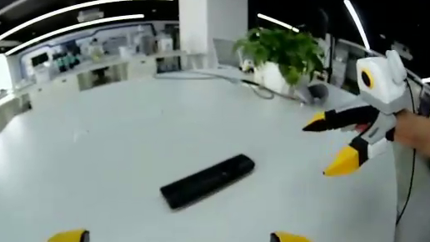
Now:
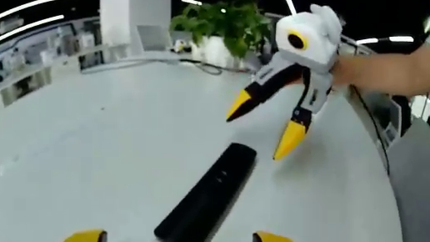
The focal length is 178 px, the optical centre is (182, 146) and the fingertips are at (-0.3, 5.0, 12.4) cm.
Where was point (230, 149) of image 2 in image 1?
[236, 157]
